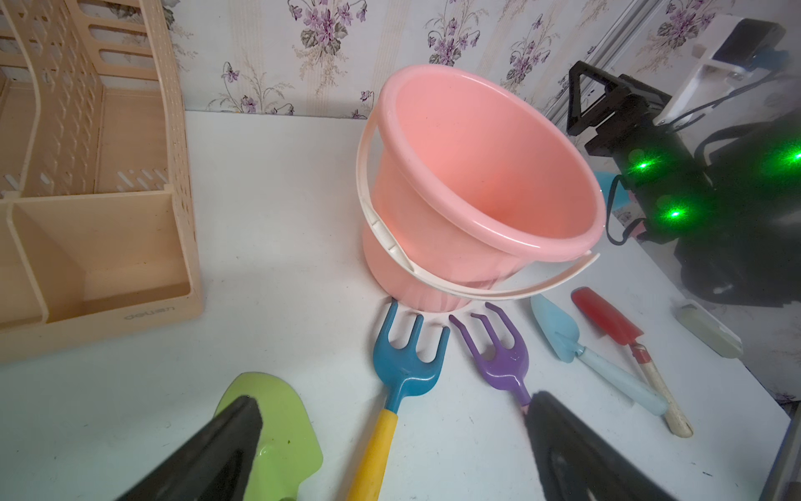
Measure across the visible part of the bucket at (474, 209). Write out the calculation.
Actual span ≈ 22.0 cm
Edge pixels: (359, 195), (591, 172)
Span in pixels = sqrt((591 - 359)^2 + (195 - 172)^2) = 233 px
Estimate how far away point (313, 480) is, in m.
0.227
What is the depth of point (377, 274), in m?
0.317
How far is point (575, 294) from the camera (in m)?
0.437
